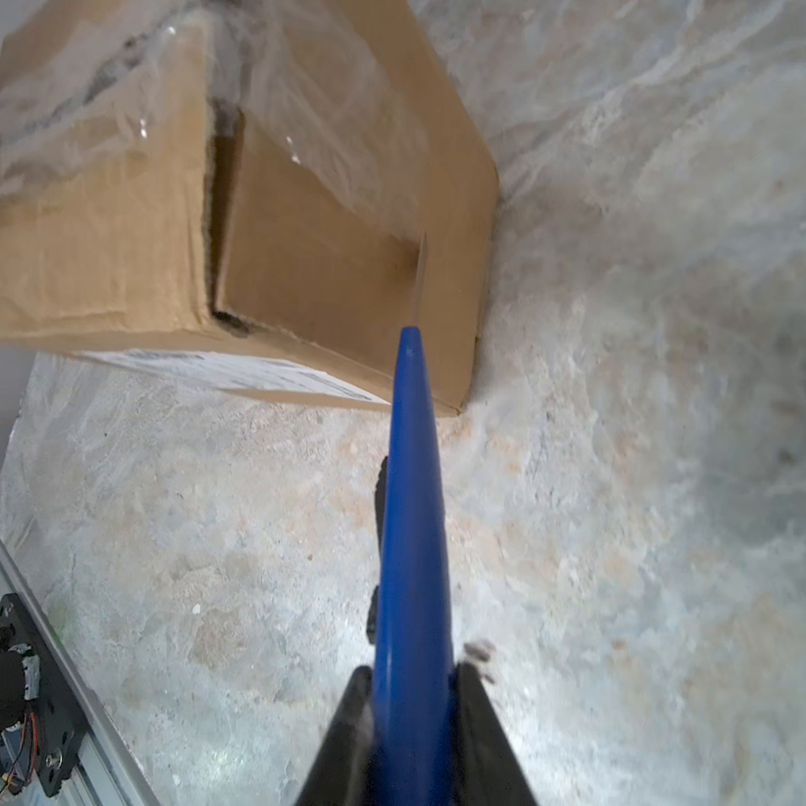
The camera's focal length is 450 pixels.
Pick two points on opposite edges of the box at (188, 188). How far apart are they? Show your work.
Physical size ~ 20.3 cm
Opposite edges: (1, 174), (494, 212)
Size in pixels = sqrt((494 - 1)**2 + (212 - 174)**2) = 494 px
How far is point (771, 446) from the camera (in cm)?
17.2
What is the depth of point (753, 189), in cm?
18.6
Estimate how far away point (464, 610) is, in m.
0.227
